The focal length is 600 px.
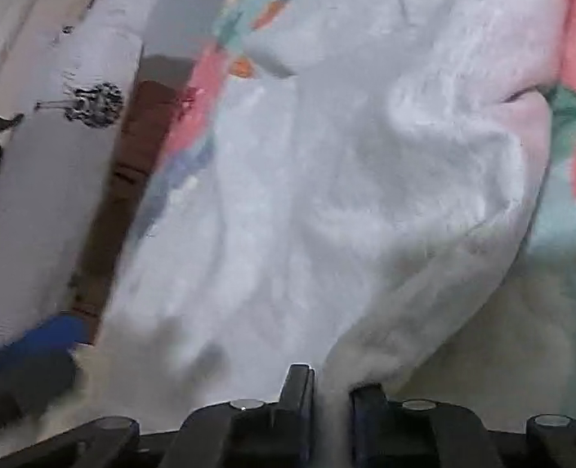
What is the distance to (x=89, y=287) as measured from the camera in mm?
704

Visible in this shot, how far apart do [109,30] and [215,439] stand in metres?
0.642

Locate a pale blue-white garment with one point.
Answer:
(379, 134)

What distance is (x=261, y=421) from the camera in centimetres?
9.8

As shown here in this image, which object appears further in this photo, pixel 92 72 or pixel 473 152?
pixel 92 72

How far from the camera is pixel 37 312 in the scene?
634 millimetres

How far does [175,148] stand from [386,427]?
1.904ft

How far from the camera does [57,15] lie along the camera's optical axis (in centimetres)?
95.7

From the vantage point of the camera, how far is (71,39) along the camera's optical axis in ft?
2.201

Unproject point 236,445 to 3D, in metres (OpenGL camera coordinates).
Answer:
(-0.008, -0.033, -0.090)

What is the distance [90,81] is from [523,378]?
0.600 m

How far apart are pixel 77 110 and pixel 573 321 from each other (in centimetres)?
60.5

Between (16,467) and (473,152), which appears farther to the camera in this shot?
(473,152)

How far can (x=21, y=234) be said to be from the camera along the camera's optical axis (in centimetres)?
64.4

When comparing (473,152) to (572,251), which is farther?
(473,152)

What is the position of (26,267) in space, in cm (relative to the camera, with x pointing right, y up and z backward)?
(-29.3, -3.6, -63.5)

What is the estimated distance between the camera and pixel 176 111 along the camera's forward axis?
696 millimetres

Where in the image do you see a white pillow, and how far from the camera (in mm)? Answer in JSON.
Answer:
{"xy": [69, 134], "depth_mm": 644}

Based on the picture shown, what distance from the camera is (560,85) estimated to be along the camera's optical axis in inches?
7.58
